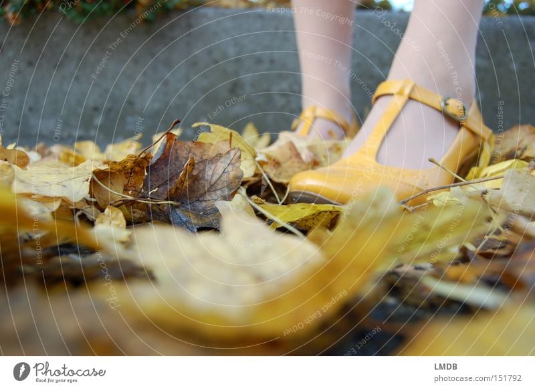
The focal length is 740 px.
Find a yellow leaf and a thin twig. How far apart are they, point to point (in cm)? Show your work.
Yellow leaf: pixel (55, 181), depth ~ 58.0 cm
Thin twig: pixel (450, 186), depth ~ 61.1 cm
Difference across the image ~ 31.6 cm
Depth difference = 61.1 - 58.0 = 3.1 cm
Straight-line distance = sqrt(difference across the image**2 + depth difference**2) = sqrt(31.6**2 + 3.1**2) = 31.8 cm
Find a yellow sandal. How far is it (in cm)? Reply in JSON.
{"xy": [390, 176], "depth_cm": 75.5}
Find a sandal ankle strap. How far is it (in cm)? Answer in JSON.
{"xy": [436, 102], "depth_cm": 80.3}
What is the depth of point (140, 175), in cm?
62.2
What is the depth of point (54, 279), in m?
0.459
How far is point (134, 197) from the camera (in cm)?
60.8
